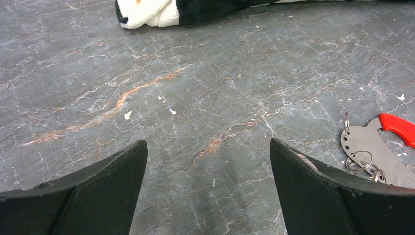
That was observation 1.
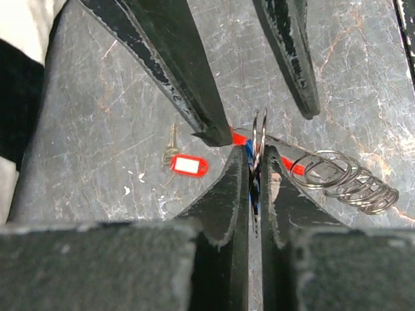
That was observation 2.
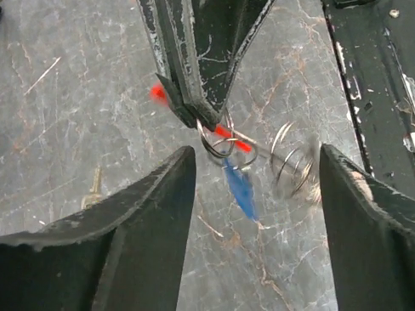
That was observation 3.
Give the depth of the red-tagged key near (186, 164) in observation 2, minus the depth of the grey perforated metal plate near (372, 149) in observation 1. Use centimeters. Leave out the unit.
22.1
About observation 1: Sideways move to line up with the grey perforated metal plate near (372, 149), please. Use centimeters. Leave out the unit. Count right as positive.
16.7
